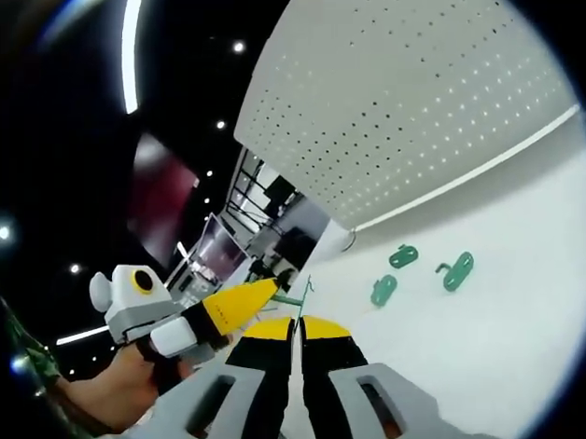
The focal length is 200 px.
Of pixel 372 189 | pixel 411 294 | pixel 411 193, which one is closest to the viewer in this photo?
pixel 411 294

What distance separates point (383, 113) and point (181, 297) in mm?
6771

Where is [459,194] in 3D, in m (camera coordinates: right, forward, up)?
(0.246, 0.213, 0.040)

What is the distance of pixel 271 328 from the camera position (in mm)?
88

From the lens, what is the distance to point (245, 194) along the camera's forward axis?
17.644ft

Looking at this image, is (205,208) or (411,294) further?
(205,208)

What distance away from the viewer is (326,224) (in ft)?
7.667

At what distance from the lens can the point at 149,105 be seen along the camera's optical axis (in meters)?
1.735

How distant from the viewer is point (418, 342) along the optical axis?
0.137 metres

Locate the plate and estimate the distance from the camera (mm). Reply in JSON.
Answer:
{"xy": [413, 106], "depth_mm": 194}

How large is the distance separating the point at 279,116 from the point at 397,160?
0.219 meters

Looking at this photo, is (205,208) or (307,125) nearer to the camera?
(307,125)

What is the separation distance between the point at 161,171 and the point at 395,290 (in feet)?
2.414

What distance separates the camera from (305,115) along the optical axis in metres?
0.298

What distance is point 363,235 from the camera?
406 mm

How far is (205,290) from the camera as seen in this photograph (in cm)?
542.0

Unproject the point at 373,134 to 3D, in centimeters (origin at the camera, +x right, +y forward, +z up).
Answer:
(12.2, 26.2, 13.0)

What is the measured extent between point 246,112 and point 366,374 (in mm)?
423

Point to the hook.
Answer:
(291, 301)
